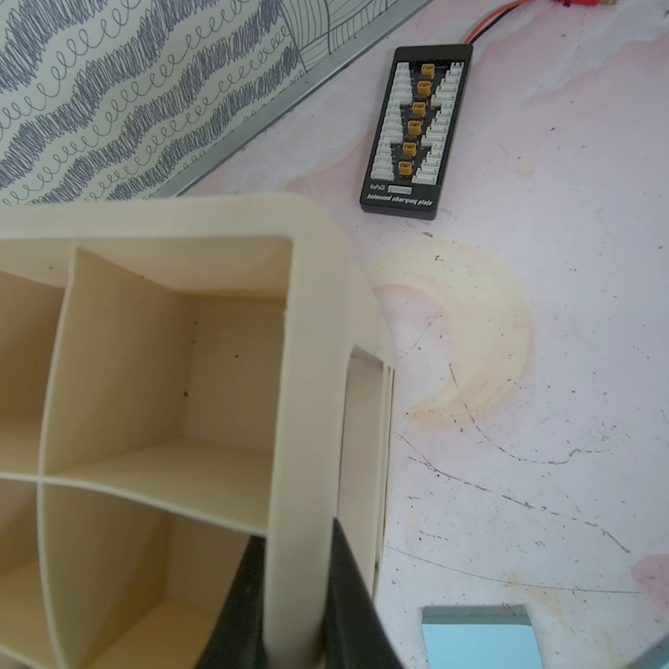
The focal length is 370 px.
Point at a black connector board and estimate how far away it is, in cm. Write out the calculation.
Pixel: (427, 73)
Edge pixels: (396, 214), (434, 45)
Apparent size = sqrt((434 - 396)^2 + (214 - 45)^2) = 173 px
Real size: about 14.8 cm
Depth = focal length * real size / apparent size = 370 * 14.8 / 173 = 31.7 cm
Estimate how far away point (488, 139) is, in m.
0.326
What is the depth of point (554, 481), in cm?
28.0
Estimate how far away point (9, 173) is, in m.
0.368
